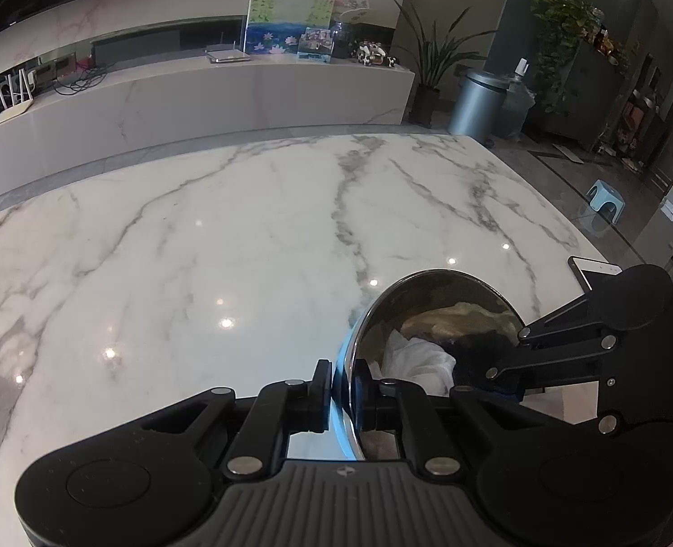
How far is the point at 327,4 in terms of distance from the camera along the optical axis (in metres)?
1.164

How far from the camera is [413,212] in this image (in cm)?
37.6

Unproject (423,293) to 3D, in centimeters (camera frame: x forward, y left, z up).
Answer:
(18.2, -4.8, -1.1)

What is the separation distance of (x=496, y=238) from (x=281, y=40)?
4.513 ft

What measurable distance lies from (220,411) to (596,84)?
130.28 inches

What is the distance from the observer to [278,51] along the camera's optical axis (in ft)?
4.129

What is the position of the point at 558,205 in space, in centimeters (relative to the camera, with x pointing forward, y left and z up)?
(143.2, -113.2, 36.2)

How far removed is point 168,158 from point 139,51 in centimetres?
123.7

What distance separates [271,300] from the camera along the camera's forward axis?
26.0 centimetres

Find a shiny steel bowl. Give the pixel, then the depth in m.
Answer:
(446, 303), 0.189 m

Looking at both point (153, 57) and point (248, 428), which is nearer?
point (248, 428)

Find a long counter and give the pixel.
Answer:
(203, 100)

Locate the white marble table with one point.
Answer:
(203,258)

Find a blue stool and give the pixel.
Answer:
(606, 206)

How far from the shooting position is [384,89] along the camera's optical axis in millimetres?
1410

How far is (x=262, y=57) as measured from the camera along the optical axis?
3.842 ft

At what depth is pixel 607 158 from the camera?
2861 millimetres

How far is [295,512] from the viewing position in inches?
1.70

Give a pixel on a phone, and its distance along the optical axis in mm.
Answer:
[592, 274], 358 mm

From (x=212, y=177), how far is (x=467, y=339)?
0.317 meters

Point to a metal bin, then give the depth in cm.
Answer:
[478,103], 150.3 cm

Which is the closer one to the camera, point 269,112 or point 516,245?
point 516,245

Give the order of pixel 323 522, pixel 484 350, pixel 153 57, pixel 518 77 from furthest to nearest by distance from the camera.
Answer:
pixel 518 77 → pixel 153 57 → pixel 484 350 → pixel 323 522
